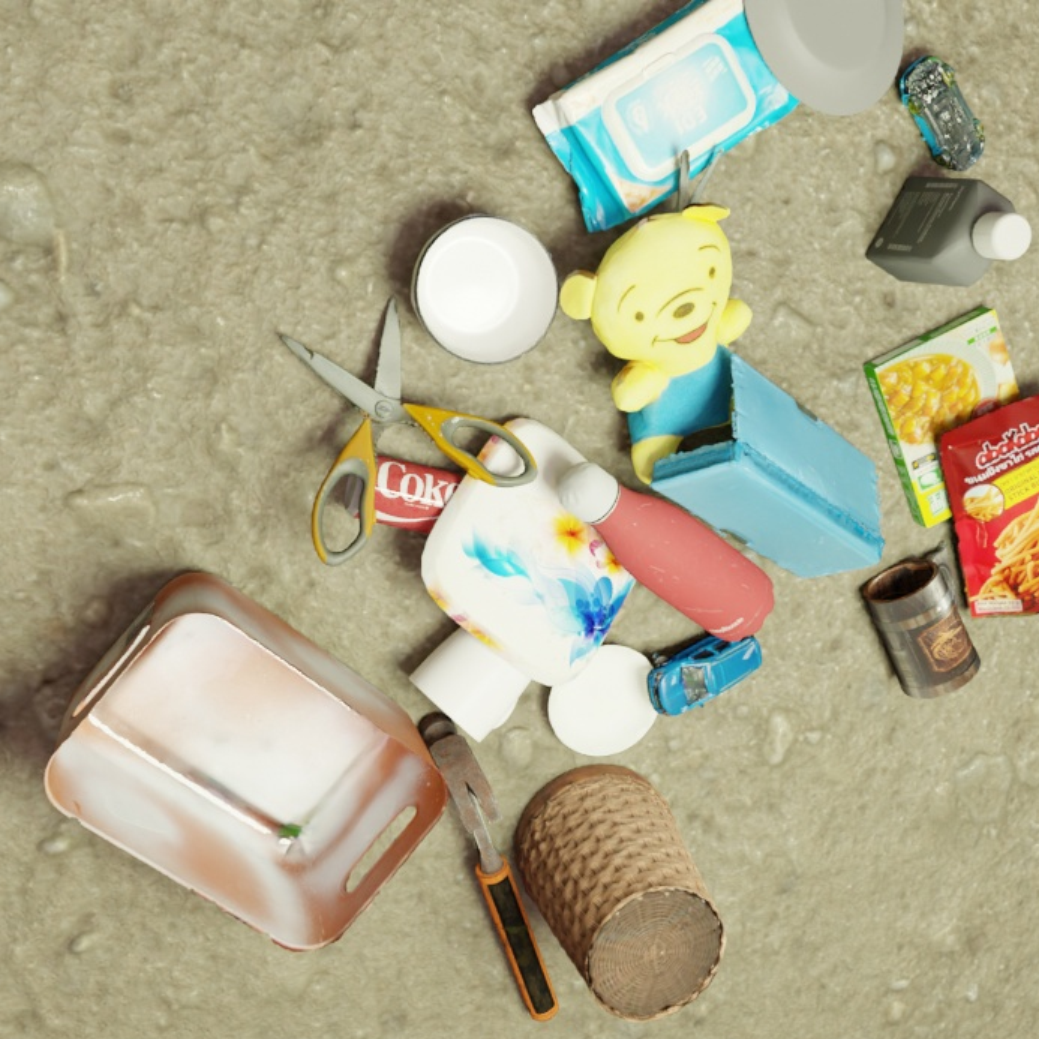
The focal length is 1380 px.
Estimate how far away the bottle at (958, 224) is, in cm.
115.3
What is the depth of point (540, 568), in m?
1.13
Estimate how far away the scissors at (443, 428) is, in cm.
107.6
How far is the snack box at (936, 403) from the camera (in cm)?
128.2
